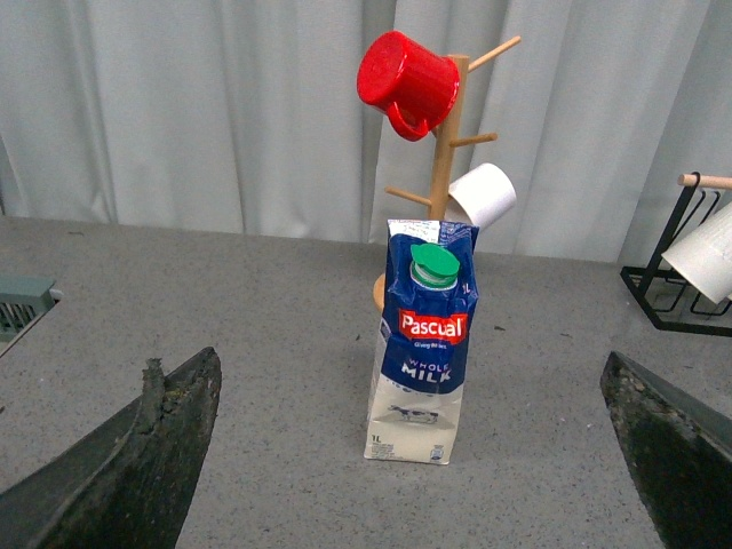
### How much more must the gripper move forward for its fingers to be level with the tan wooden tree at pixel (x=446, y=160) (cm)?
40.4 cm

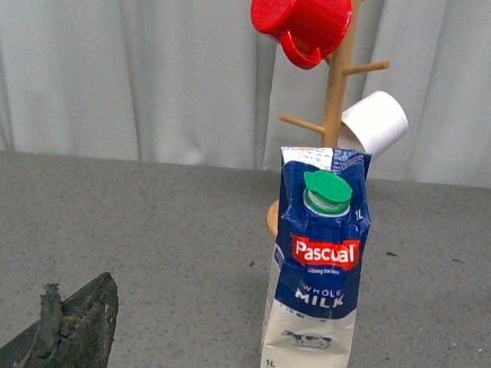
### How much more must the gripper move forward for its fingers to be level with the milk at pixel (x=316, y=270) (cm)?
16.0 cm

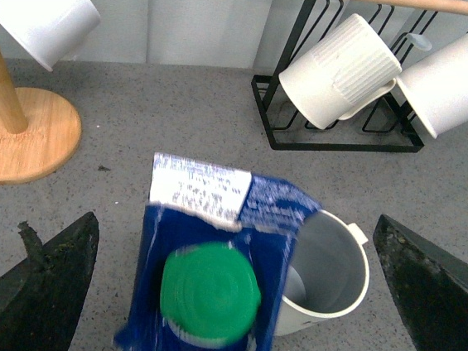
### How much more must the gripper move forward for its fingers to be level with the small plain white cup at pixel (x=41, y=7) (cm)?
20.3 cm

